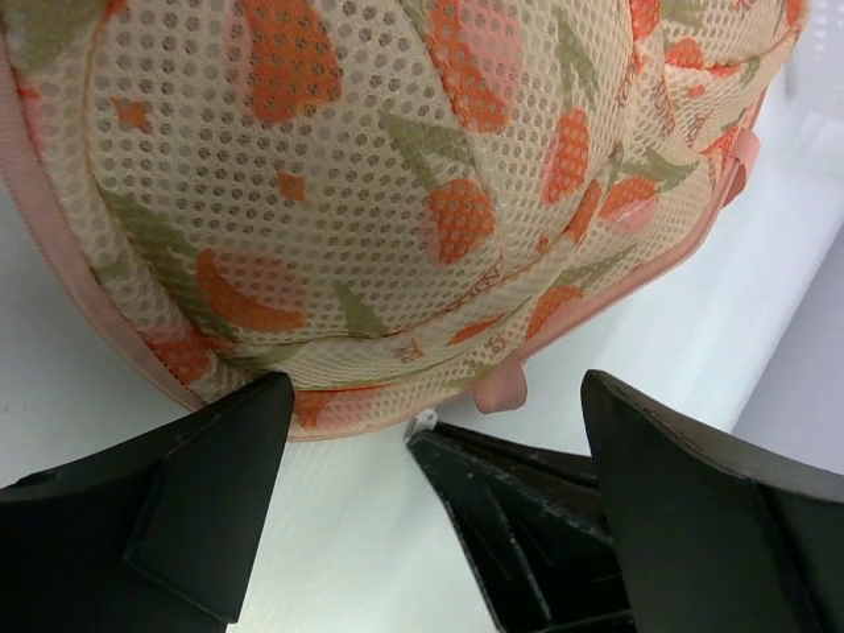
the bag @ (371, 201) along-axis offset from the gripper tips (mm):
7
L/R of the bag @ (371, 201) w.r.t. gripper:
left
